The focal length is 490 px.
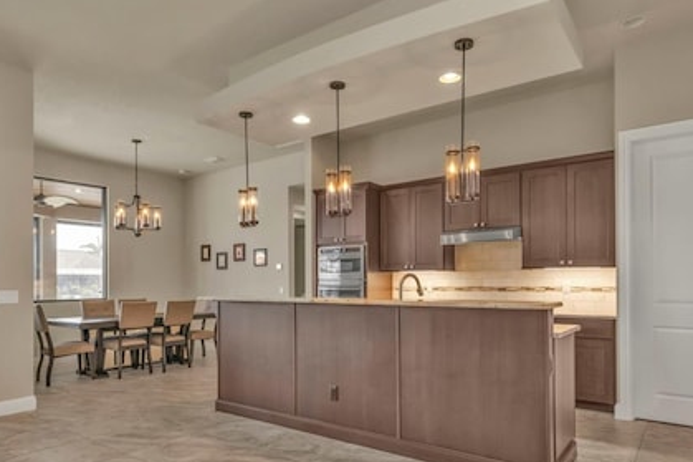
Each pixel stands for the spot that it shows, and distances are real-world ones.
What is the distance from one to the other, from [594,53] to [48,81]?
5290mm

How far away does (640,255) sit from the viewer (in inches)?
160

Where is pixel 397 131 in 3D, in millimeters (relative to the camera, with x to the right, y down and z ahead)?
(680, -1283, 6530)

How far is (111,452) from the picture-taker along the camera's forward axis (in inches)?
131

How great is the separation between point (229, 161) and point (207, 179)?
1.11m

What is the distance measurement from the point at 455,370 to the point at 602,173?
272cm

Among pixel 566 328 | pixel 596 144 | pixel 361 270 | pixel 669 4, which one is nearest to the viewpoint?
pixel 566 328

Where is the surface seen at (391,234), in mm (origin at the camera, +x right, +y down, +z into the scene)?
(563, 57, 6110)

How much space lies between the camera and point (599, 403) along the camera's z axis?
13.9ft

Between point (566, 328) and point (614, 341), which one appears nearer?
point (566, 328)

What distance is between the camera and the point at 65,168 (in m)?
8.05

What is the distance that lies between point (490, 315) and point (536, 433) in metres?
0.72

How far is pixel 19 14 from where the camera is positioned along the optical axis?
3874 millimetres

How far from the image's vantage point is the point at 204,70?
483 centimetres

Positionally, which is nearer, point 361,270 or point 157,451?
point 157,451

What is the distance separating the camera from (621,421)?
3929mm

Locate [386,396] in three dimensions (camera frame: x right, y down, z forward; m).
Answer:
(0.28, 1.17, 3.34)

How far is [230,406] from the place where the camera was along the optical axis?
170 inches

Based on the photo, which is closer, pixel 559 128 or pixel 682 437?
pixel 682 437

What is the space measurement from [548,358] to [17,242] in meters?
4.71

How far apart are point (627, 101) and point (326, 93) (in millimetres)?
2584

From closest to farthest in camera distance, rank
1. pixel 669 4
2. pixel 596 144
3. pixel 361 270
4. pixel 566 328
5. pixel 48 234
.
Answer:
pixel 566 328 → pixel 669 4 → pixel 596 144 → pixel 361 270 → pixel 48 234

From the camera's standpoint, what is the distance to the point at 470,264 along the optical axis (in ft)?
18.6
